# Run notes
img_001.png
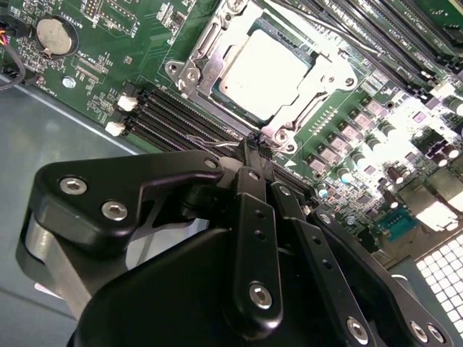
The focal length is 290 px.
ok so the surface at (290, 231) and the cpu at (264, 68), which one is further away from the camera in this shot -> I think the cpu at (264, 68).
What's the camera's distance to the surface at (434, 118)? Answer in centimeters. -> Roughly 18.5 centimeters from the viewpoint.
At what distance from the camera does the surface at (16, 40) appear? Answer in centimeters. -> It's 17.3 centimeters away.
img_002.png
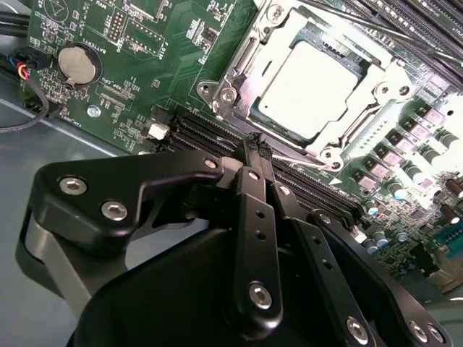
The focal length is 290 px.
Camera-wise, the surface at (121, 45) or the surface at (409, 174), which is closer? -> Looks like the surface at (121, 45).
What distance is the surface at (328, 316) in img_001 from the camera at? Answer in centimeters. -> 6.7 centimeters.
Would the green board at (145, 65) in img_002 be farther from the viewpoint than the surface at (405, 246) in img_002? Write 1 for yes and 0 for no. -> 0
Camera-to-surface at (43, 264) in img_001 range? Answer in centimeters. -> Estimated at 7.6 centimeters.
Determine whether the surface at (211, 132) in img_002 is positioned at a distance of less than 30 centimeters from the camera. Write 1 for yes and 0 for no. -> 1
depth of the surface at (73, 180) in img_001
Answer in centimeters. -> 7.3 centimeters from the camera.
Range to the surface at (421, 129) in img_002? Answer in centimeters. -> Its depth is about 15.9 centimeters.
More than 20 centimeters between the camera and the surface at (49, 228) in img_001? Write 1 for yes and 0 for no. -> 0
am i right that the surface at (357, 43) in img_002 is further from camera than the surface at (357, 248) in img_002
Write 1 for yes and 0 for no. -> 1
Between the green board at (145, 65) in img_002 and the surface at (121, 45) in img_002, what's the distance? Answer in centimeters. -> It comes to 1.6 centimeters.
